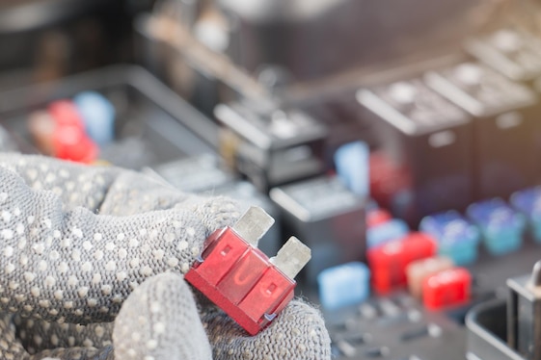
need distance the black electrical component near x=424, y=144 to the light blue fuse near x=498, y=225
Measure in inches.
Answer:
about 1 inch
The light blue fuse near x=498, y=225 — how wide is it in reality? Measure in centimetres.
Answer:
about 1 centimetre
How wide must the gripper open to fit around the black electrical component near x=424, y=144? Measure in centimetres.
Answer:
about 2 centimetres
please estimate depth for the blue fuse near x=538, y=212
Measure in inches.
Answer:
about 17 inches
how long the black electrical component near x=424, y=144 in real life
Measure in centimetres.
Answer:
about 3 centimetres
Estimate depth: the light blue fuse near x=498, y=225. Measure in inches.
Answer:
about 17 inches
